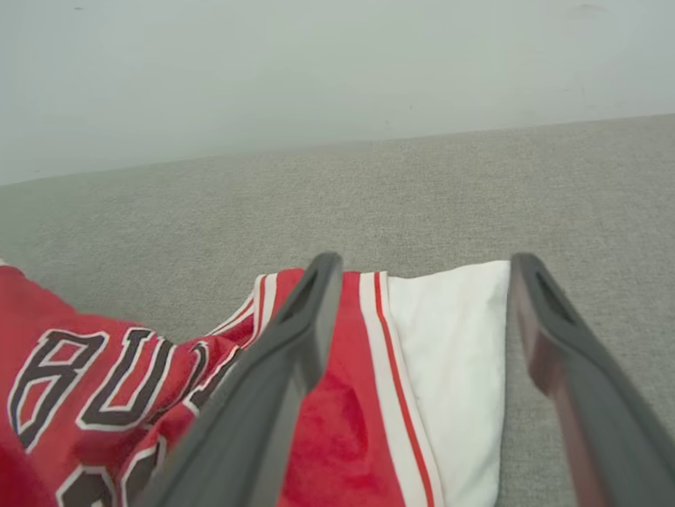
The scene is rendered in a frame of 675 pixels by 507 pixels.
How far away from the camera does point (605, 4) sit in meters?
0.432

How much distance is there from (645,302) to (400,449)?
15.9 cm

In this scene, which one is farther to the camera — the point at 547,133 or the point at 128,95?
the point at 128,95

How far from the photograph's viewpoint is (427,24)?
503 mm

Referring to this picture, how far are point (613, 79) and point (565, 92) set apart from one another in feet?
0.200

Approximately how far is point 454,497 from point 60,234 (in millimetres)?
426

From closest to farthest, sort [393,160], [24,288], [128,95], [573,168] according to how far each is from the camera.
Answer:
[24,288], [573,168], [393,160], [128,95]

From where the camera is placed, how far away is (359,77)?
56.9cm

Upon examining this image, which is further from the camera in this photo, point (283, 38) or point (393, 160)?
point (283, 38)

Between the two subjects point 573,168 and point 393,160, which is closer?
point 573,168

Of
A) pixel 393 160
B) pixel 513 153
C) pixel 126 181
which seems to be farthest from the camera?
pixel 126 181

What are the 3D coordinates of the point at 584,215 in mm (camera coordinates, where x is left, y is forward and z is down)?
(-173, 274, -27)

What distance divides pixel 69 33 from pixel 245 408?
2.422ft

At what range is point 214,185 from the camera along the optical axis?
0.448 metres

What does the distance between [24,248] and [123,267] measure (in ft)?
0.457

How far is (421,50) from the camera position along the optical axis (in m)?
0.525

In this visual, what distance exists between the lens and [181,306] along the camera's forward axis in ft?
1.038

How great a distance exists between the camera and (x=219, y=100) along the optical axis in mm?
645

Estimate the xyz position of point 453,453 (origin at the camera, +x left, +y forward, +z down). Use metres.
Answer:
(-0.051, 0.183, 0.088)

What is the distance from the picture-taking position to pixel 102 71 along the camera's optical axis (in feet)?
2.175

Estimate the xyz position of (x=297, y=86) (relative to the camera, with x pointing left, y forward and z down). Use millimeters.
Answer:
(54, 601, -231)

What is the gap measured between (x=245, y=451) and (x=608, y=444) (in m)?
0.055

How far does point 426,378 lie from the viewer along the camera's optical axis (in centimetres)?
21.5
